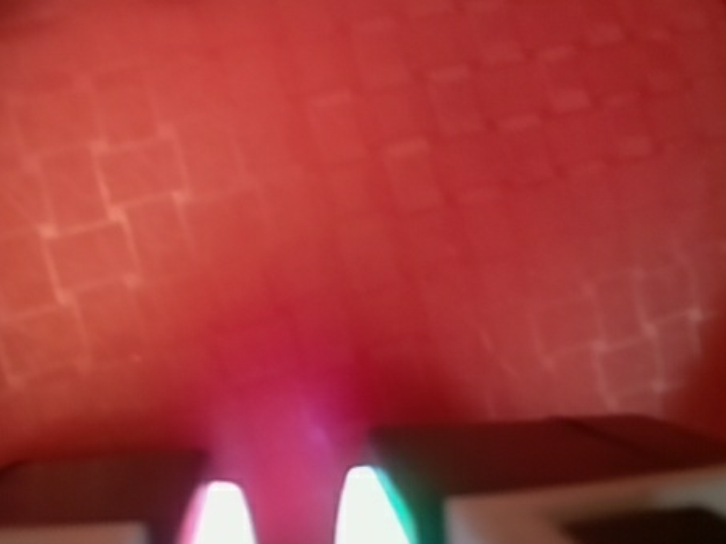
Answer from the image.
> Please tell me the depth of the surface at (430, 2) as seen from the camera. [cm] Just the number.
7.7
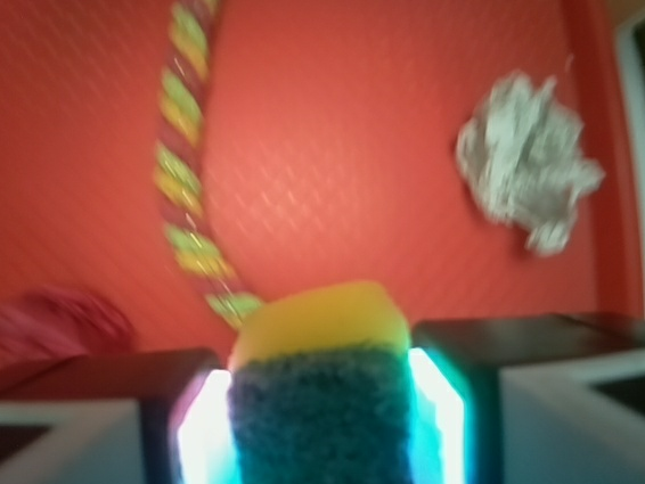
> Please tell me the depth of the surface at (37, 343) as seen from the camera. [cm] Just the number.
13.3
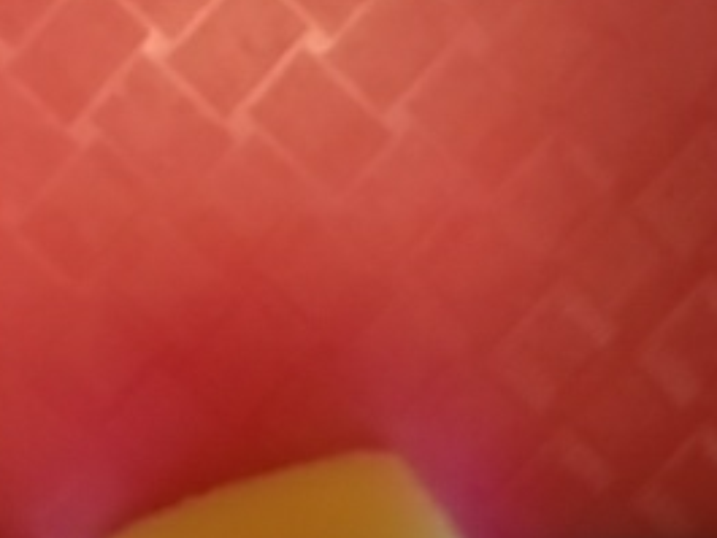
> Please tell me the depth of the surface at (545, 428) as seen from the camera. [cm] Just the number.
7.3
